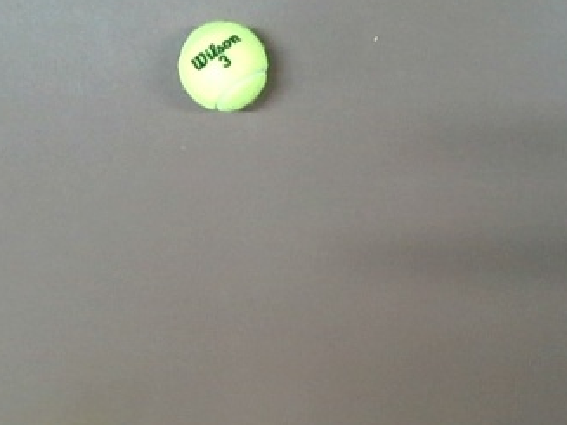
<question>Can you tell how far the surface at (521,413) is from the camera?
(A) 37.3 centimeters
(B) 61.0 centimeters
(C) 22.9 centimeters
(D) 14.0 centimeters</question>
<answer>(B)</answer>
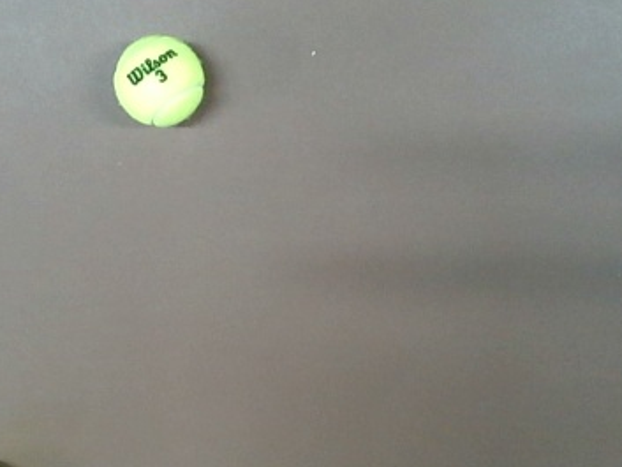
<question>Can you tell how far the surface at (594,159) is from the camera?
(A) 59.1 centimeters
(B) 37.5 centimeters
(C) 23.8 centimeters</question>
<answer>(A)</answer>
